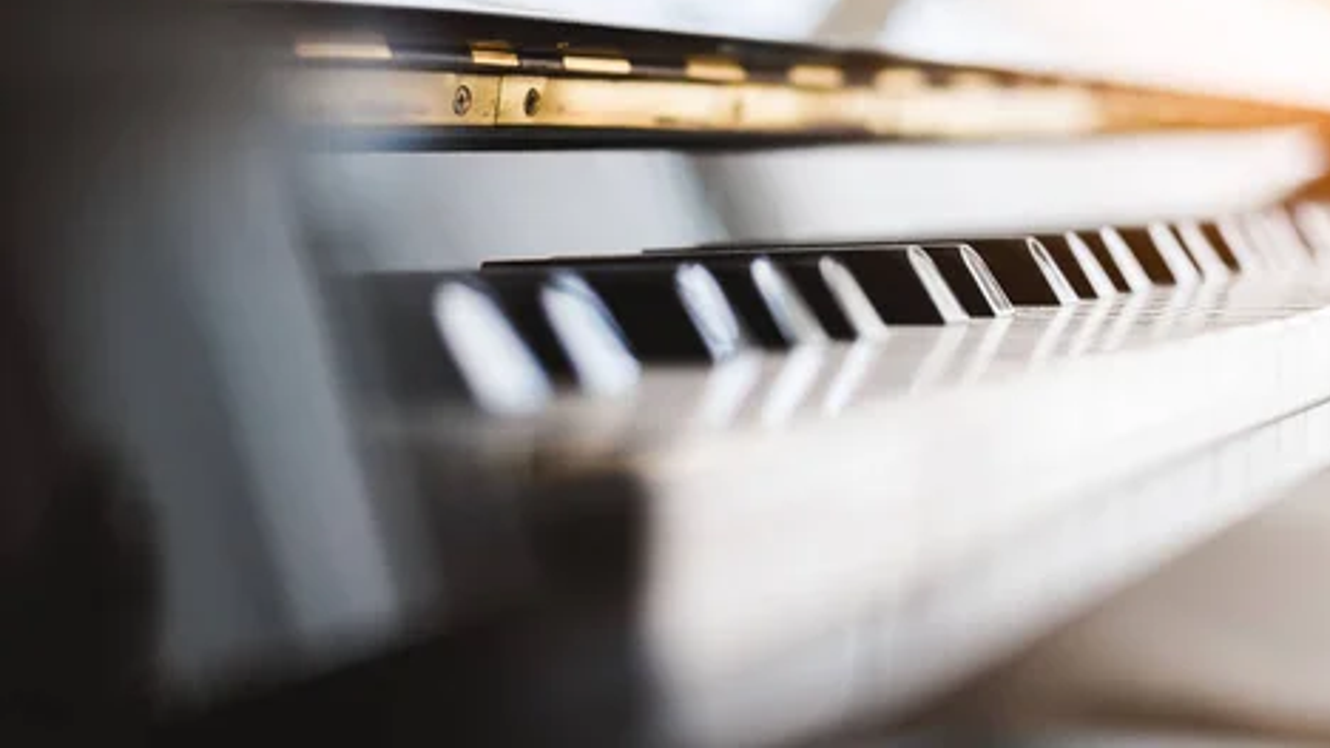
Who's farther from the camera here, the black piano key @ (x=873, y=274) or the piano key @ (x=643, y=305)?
The black piano key.
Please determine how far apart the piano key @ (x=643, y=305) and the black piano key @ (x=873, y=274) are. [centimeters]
About 11.7 cm.
